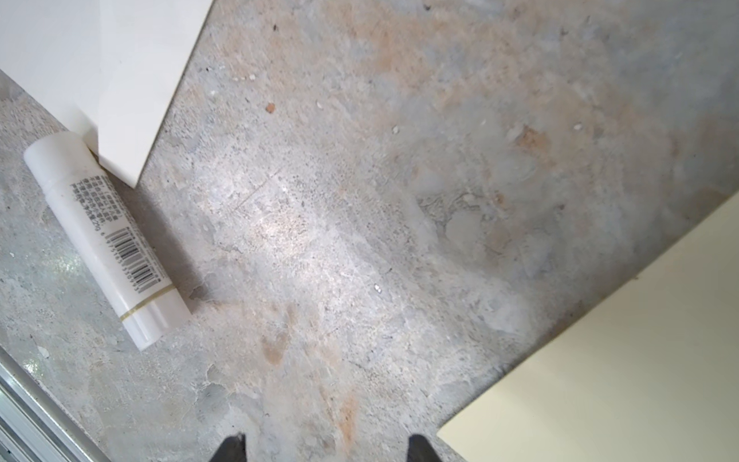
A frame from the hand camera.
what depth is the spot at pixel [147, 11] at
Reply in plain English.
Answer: The spot at pixel [147, 11] is at a depth of 13.8 centimetres.
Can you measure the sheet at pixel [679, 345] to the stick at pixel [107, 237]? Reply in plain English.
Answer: Straight-line distance, the sheet at pixel [679, 345] to the stick at pixel [107, 237]: 20.0 centimetres.
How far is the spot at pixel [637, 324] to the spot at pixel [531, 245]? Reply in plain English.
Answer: The spot at pixel [637, 324] and the spot at pixel [531, 245] sit about 3.6 centimetres from each other.
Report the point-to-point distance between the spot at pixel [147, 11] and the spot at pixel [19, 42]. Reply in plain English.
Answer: The direct distance between the spot at pixel [147, 11] and the spot at pixel [19, 42] works out to 7.3 centimetres.
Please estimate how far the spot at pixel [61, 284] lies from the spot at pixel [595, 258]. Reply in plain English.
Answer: Taking depth into account, the spot at pixel [61, 284] and the spot at pixel [595, 258] are 23.8 centimetres apart.
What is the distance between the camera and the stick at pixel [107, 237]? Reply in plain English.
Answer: The depth of the stick at pixel [107, 237] is 14.3 centimetres.
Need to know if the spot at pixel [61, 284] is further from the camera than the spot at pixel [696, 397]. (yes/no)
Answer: yes
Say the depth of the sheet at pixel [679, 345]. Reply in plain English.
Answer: The distance from the camera to the sheet at pixel [679, 345] is 12.8 centimetres.
